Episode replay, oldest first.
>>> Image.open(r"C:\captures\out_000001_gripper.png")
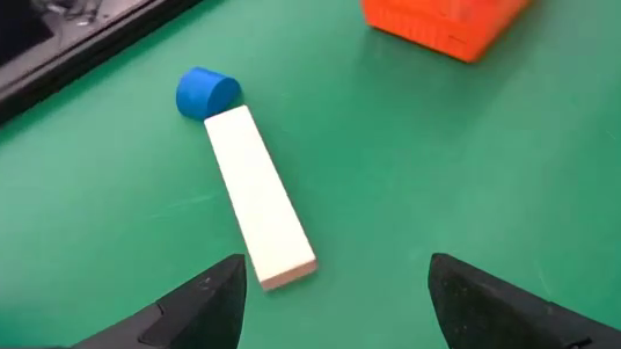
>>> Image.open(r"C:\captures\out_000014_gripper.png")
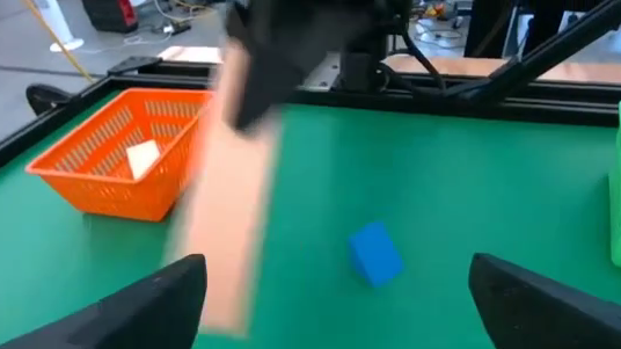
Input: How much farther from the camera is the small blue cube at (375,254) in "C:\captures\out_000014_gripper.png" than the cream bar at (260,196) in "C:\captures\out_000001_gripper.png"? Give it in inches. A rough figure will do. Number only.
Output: 2
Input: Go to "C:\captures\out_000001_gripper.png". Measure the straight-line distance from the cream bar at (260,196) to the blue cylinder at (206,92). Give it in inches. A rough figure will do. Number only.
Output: 4
